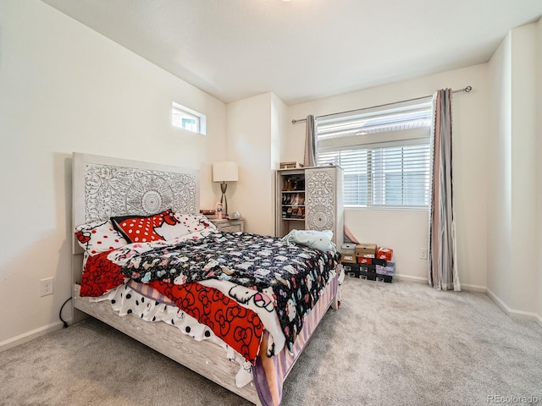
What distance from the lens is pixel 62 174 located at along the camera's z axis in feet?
6.37

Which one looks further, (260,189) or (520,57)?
(260,189)

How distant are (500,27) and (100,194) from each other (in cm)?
395

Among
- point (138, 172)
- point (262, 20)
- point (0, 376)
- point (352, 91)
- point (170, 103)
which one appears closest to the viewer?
point (0, 376)

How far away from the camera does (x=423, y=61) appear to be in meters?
2.62

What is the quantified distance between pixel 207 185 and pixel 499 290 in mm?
3616

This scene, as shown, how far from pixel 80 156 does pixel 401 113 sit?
369 centimetres

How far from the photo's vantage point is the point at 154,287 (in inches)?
55.0

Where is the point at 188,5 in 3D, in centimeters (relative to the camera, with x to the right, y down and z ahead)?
(-66, -159, 185)

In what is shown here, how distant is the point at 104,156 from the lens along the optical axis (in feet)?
7.14

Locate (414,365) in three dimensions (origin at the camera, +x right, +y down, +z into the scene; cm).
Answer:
(91, 103, 145)

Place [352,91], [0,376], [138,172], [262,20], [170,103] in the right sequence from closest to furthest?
[0,376] < [262,20] < [138,172] < [170,103] < [352,91]

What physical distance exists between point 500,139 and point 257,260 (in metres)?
2.80

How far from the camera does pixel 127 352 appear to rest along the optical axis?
1593 millimetres

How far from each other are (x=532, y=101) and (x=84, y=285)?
13.5 feet

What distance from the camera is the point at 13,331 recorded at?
1689 mm

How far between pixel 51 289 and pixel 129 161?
1.26 metres

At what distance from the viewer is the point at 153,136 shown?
2646 mm

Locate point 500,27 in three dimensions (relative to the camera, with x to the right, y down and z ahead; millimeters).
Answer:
(2092, -1599, 2088)

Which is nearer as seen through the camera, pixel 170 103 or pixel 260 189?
pixel 170 103

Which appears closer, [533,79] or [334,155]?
[533,79]

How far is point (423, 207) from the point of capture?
301cm

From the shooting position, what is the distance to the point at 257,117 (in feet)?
11.3
